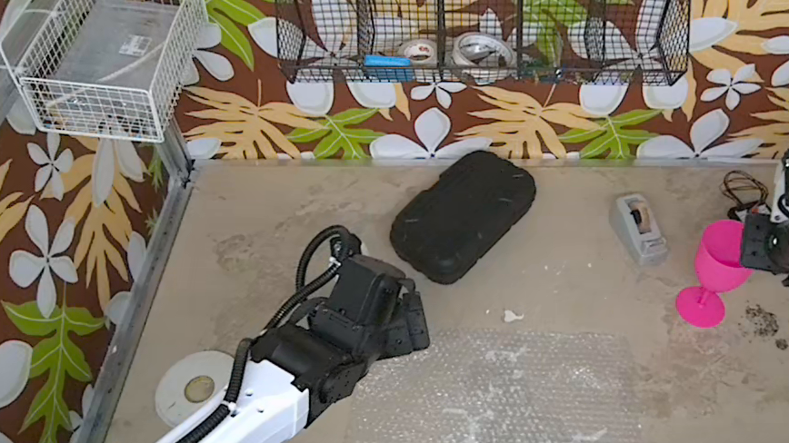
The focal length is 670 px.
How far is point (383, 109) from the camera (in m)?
1.19
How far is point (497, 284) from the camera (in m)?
1.08
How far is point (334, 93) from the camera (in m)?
1.16
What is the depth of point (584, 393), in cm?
94.6
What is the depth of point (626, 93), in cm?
115.8
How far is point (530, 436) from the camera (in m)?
0.91
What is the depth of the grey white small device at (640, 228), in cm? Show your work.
True size ≈ 12.8 cm
Edge pixels: (621, 194), (658, 263)
Size in the image = √((658 − 621)² + (263 − 194)²) = 78 px
Depth = focal length × true size ÷ size in the image = 670 × 12.8 ÷ 78 = 109.9 cm
